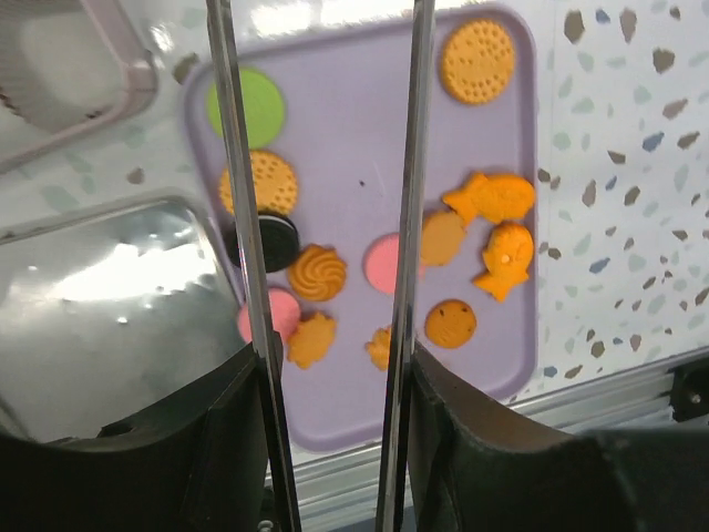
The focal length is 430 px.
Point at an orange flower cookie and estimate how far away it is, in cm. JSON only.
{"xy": [318, 272], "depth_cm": 29.2}
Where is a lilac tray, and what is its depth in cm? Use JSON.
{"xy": [343, 80], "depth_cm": 26.0}
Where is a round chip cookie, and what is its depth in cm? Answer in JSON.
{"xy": [479, 52], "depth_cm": 26.1}
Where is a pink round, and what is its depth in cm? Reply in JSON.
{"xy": [284, 305], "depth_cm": 29.8}
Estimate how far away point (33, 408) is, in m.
0.305
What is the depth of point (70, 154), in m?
0.247
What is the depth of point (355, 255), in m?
0.306
